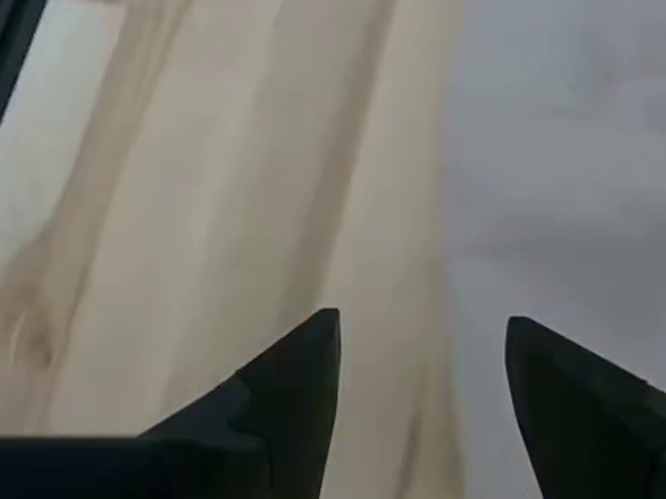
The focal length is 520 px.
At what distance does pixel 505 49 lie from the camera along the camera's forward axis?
179mm

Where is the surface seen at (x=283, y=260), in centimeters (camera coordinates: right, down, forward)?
(-1.7, 0.4, 18.0)

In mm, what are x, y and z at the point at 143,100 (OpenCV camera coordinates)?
(-71, -57, 200)

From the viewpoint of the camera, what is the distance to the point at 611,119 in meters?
0.167

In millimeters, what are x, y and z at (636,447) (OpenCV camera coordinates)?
(37, 24, 59)

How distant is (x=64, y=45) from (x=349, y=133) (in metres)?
0.122

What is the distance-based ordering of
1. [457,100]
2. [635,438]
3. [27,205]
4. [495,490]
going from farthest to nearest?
[27,205]
[457,100]
[495,490]
[635,438]

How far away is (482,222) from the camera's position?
0.556ft

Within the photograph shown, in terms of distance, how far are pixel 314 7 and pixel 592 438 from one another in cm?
17.8

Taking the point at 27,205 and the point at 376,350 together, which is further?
the point at 27,205

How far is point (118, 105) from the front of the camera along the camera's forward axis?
0.202m

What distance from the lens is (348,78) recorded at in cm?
18.7

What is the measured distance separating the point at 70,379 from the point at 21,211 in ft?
0.217

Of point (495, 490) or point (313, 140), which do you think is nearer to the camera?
point (495, 490)

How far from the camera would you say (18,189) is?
0.202m

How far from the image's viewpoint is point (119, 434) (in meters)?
0.179

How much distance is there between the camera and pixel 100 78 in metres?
0.205

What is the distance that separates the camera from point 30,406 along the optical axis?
186 millimetres

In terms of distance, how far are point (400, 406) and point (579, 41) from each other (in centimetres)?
14.1

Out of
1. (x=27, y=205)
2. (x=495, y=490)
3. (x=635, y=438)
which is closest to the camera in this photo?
(x=635, y=438)

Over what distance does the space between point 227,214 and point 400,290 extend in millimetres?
67

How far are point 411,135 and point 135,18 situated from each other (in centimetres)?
12.0

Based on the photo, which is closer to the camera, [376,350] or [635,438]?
[635,438]
